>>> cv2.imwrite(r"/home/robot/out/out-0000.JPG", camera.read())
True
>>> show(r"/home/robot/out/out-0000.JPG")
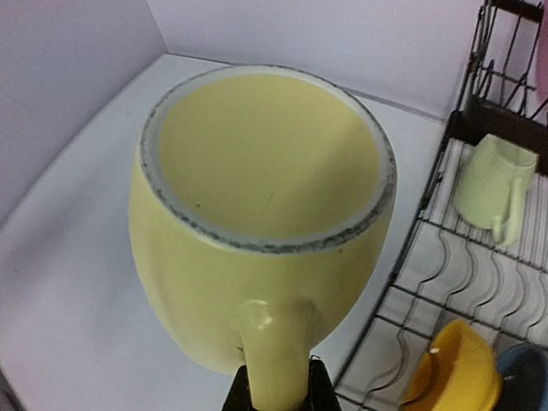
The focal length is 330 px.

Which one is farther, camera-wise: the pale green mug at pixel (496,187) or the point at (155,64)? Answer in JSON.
{"answer": "point at (155,64)"}

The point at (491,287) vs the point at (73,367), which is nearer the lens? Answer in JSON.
{"answer": "point at (491,287)"}

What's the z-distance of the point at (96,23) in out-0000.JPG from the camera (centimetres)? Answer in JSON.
{"answer_cm": 55.0}

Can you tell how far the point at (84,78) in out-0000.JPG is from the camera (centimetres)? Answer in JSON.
{"answer_cm": 58.7}

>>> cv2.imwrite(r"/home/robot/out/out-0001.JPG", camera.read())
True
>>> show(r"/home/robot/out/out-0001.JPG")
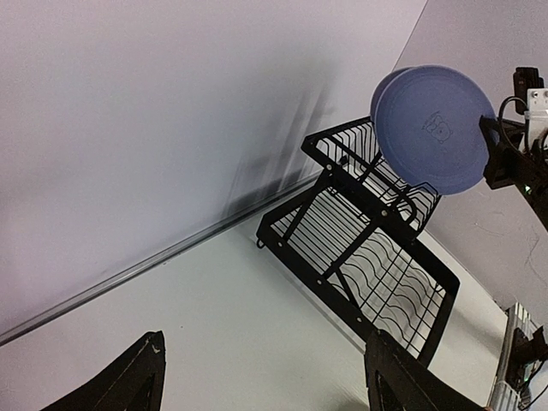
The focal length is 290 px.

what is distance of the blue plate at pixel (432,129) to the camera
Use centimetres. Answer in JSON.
{"answer_cm": 38.2}

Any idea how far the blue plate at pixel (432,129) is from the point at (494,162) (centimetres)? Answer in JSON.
{"answer_cm": 13.4}

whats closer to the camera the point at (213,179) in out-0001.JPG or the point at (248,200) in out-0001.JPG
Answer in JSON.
{"answer": "point at (213,179) in out-0001.JPG"}

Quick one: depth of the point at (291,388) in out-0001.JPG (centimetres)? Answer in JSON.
{"answer_cm": 38.8}

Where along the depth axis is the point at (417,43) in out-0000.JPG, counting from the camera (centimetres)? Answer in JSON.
{"answer_cm": 41.4}

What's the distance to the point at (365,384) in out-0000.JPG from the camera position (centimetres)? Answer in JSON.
{"answer_cm": 29.6}

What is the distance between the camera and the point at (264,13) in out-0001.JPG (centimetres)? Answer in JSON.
{"answer_cm": 30.7}

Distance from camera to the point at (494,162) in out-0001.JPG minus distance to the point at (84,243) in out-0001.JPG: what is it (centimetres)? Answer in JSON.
{"answer_cm": -8.4}

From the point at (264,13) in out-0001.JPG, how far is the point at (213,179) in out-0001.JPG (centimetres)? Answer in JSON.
{"answer_cm": 27.5}

